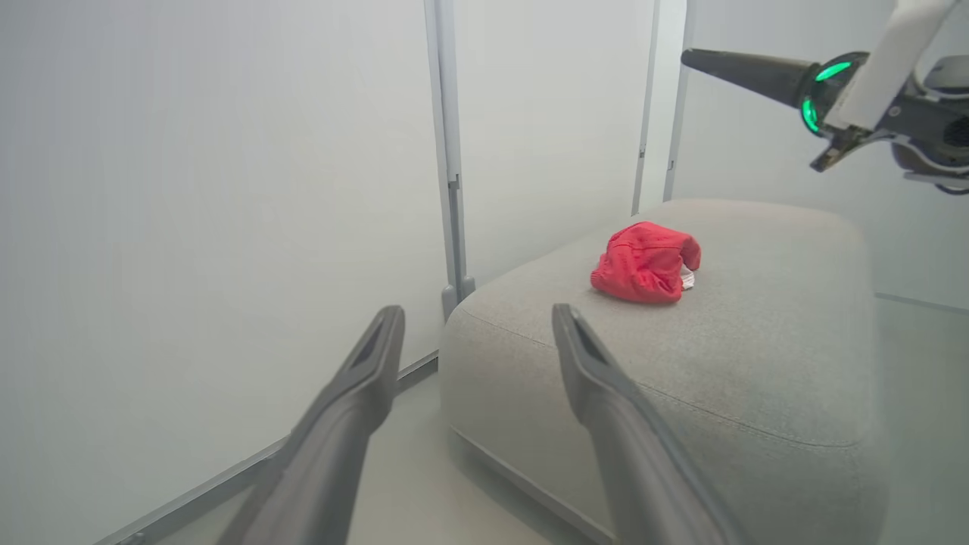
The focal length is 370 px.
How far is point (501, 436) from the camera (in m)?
0.528
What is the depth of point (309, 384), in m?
0.687
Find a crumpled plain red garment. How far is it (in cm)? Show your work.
Location: (643, 262)
Edge pixels: (634, 303), (659, 226)
Apparent size = sqrt((659 - 634)^2 + (303 - 226)^2) = 81 px
Real size: about 11.0 cm
Depth = focal length * real size / apparent size = 370 * 11.0 / 81 = 50.2 cm
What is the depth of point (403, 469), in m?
0.672
